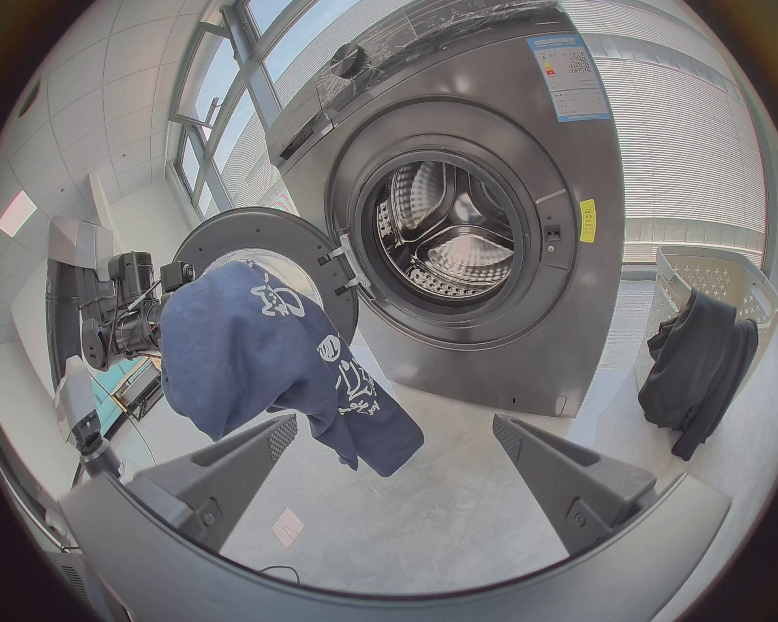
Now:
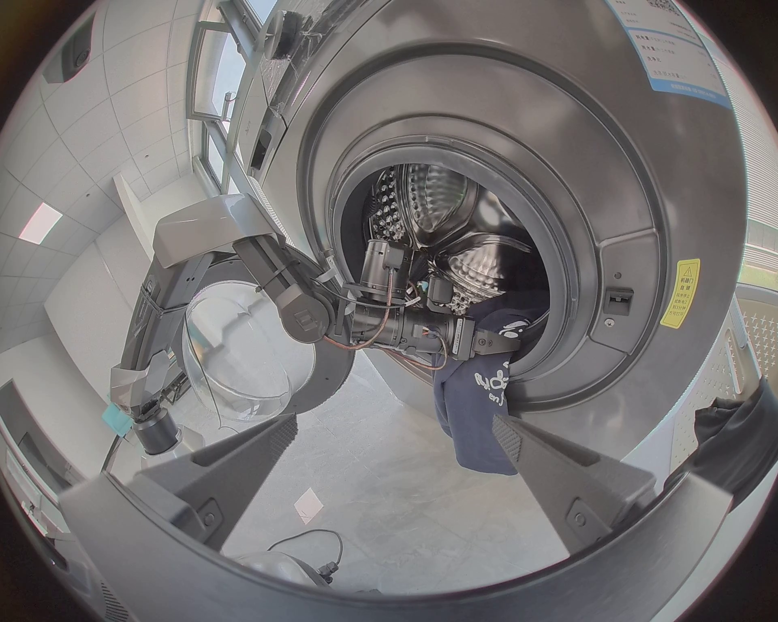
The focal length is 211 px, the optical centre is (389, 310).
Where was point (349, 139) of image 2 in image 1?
[386, 143]
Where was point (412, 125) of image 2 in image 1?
[432, 139]
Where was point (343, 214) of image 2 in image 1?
[368, 195]
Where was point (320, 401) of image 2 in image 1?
hidden
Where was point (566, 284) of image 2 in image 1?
[520, 226]
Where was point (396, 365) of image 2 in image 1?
[393, 333]
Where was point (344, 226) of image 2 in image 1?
[365, 206]
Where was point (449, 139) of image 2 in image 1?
[454, 148]
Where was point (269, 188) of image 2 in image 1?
[293, 176]
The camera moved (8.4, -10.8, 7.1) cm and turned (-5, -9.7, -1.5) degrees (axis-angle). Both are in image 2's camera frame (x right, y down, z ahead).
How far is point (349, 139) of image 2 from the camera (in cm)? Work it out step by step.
In image 1: (386, 143)
Lens distortion: too large to triangulate
Depth ≈ 17.2 cm
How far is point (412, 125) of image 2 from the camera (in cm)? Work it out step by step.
In image 1: (432, 139)
Lens distortion: too large to triangulate
Depth ≈ 13.0 cm
